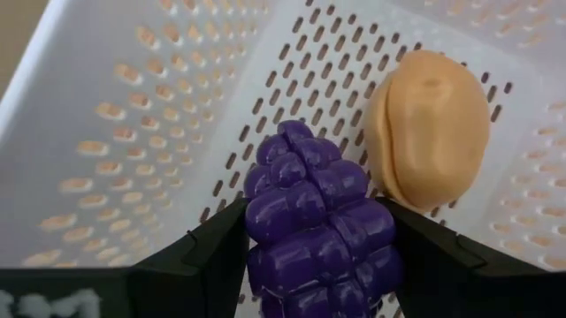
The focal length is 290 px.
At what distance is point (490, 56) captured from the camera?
5.14 inches

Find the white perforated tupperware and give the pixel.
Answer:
(133, 105)

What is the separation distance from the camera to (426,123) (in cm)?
9.7

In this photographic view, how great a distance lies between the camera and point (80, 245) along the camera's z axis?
9.4cm

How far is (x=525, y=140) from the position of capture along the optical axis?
129mm

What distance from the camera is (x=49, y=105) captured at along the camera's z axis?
0.223 ft

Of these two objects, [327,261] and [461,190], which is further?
[461,190]

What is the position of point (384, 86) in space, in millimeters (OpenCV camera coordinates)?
(37, -28, 106)

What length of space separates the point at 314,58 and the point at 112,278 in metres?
0.124

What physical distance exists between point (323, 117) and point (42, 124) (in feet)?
0.333

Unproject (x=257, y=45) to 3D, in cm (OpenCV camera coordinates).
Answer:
(-1.3, -5.5, 13.7)

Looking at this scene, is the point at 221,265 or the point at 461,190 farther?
the point at 461,190

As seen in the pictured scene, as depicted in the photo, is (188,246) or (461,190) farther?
(461,190)

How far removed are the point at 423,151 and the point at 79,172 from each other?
110 mm

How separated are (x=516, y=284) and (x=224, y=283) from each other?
0.196ft

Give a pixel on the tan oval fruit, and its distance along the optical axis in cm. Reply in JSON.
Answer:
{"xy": [432, 132], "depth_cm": 9.7}

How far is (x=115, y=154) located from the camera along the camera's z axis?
93 mm

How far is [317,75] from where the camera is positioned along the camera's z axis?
135mm

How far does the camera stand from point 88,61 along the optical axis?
7.2cm
